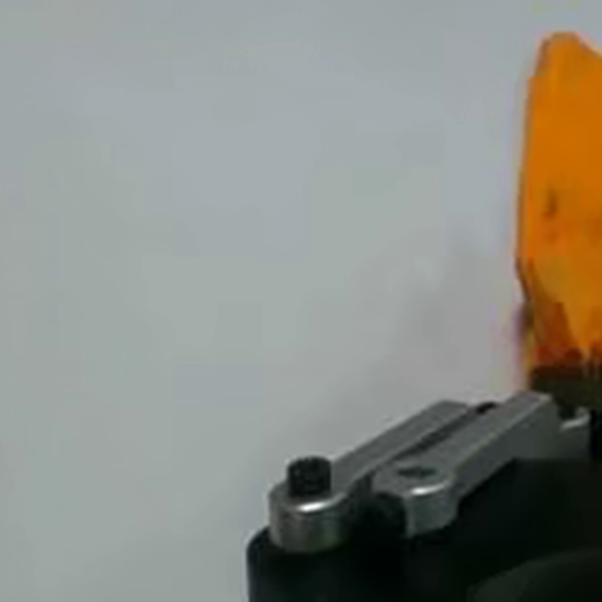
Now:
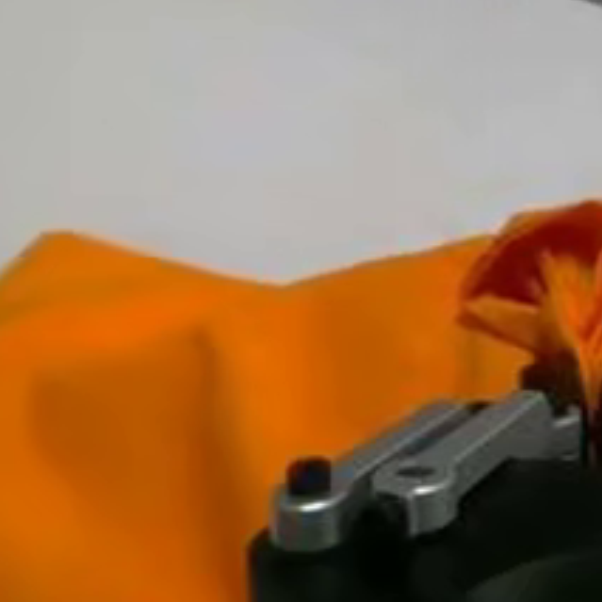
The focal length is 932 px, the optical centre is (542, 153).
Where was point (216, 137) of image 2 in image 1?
[338, 114]
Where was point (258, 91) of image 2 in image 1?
[368, 70]
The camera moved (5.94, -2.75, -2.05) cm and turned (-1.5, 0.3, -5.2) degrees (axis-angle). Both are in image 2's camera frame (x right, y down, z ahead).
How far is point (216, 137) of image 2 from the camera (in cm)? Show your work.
Match in image 1: (338, 114)
Lens distortion: small
With the camera's turn undone = (338, 114) rotated by (1.5, -0.3, 5.2) degrees = (338, 71)
Shift in x = 338 - 216 = 122 px
Pixels from centre = 338 - 542 = -204 px
Depth = (focal length * move right - pixels from centre * move ahead) / shift = (932 * 5.94 - (-204) * (-2.05)) / 122 = (5536.08 - 418.2) / 122 = 5117.88 / 122 = 41.9 cm
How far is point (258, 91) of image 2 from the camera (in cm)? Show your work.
Match in image 1: (368, 70)
Lens distortion: small
With the camera's turn undone = (368, 70) rotated by (1.5, -0.3, 5.2) degrees = (372, 30)
Shift in x = 372 - 258 = 114 px
Pixels from centre = 372 - 542 = -170 px
Depth = (focal length * move right - pixels from centre * move ahead) / shift = (932 * 5.94 - (-170) * (-2.05)) / 114 = (5536.08 - 348.5) / 114 = 5187.58 / 114 = 45.5 cm
